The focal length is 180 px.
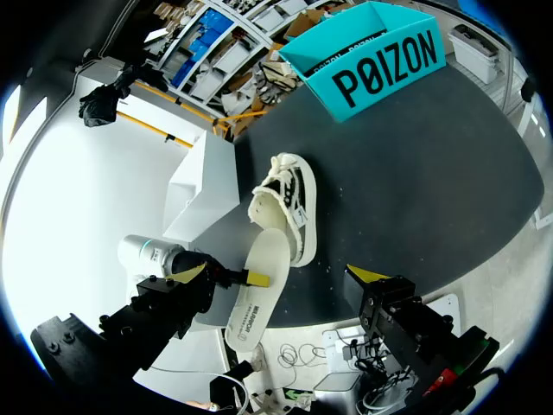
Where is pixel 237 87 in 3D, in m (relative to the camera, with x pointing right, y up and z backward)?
(-0.553, 1.597, -2.070)

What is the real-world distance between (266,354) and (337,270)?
147.0 centimetres

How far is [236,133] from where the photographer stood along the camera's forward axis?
2.22 meters

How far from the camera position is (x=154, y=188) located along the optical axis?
58.83 inches

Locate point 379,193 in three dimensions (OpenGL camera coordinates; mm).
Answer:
(190, 23, -303)

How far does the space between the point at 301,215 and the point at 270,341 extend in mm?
1405

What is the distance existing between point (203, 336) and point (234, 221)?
1695mm

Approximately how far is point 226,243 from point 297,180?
328 millimetres

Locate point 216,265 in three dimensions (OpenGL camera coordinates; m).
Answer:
(-0.111, -0.110, -0.305)

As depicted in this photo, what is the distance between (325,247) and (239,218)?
29.6 centimetres

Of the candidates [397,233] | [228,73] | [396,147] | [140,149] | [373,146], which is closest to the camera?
[397,233]

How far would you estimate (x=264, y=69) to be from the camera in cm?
140.3

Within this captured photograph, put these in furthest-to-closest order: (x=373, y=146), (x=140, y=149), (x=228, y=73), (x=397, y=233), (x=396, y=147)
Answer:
(x=228, y=73) > (x=140, y=149) > (x=373, y=146) > (x=396, y=147) > (x=397, y=233)

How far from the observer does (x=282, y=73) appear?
148.8 centimetres

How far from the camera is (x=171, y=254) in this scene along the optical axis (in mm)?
313

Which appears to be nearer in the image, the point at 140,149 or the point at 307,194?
the point at 307,194

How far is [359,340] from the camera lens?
69.5cm

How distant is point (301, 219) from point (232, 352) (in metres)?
1.94

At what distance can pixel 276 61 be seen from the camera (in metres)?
1.54

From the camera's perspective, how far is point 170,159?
1723 millimetres

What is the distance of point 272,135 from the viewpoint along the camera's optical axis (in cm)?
56.4

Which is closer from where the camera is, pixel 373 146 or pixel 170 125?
pixel 373 146

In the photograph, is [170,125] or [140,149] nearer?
[140,149]
